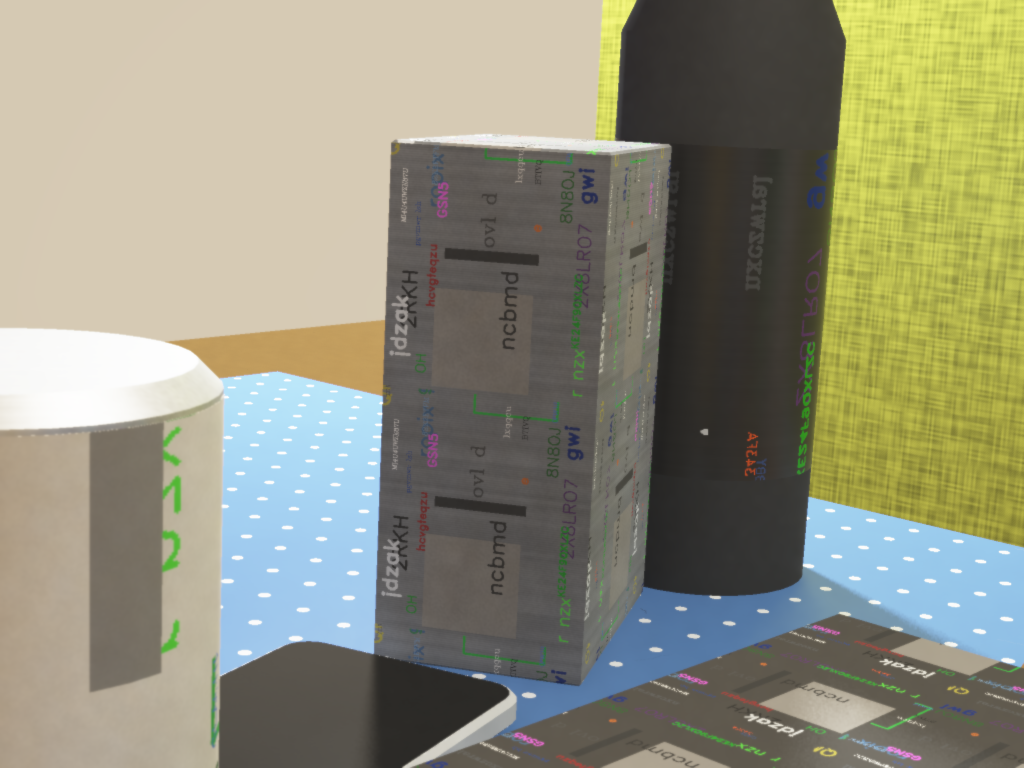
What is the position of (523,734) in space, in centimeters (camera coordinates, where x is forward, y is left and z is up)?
(35.5, -0.2, -7.6)

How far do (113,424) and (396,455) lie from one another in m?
0.24

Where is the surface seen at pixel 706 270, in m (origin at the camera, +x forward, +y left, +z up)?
(0.535, -0.063, 0.037)

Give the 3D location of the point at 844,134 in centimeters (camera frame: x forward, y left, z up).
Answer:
(99.1, -20.1, 15.1)

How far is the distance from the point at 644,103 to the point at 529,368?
0.13 m

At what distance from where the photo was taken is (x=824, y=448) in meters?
1.02

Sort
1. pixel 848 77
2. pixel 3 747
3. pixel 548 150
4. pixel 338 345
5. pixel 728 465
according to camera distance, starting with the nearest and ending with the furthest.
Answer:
1. pixel 3 747
2. pixel 548 150
3. pixel 728 465
4. pixel 848 77
5. pixel 338 345

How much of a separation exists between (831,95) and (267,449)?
31.7 cm

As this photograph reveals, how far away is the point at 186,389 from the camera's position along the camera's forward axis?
24.2 centimetres

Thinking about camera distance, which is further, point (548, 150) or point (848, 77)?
point (848, 77)

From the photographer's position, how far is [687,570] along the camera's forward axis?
0.55 meters

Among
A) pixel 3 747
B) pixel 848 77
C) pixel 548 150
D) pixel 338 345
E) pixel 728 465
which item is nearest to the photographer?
pixel 3 747

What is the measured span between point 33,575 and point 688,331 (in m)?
0.34

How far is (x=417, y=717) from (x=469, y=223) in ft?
0.44

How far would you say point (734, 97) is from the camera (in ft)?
1.72

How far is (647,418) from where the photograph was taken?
0.53 meters

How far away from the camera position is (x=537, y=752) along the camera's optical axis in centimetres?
34.6

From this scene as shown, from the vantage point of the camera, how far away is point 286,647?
0.46 meters

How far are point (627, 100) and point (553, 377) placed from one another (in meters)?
0.14

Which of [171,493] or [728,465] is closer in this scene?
[171,493]

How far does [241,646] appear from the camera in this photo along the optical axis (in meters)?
0.48

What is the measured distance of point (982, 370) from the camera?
94.6cm
